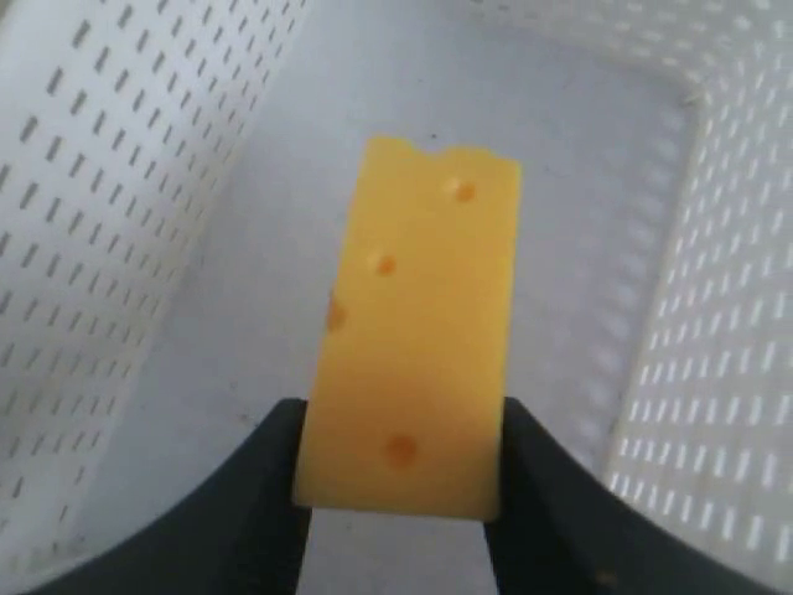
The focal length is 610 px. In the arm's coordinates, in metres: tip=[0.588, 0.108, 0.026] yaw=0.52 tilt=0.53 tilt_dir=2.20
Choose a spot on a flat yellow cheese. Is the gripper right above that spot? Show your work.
Flat yellow cheese: pixel (420, 286)
Where the gripper would land: (401, 445)
Offset right in the image ≈ 0.003 m
Offset up in the image ≈ 0.029 m
Image right, in the arm's axes = (cos(yaw), sin(yaw)) = (cos(0.52), sin(0.52)) = (0.868, 0.497)
Image up, in the arm's axes = (-sin(yaw), cos(yaw)) = (-0.497, 0.868)
Move = offset right · image right + offset up · image up = 0.003 · (0.868, 0.497) + 0.029 · (-0.497, 0.868) = (-0.012, 0.027) m
Target = tip + move = (0.588, 0.108) + (-0.012, 0.027) = (0.576, 0.135) m
Length of the move = √((-0.012)² + 0.027²) = 0.030 m
Lined up (within 0.02 m)? 0.030 ≥ 0.02, so no
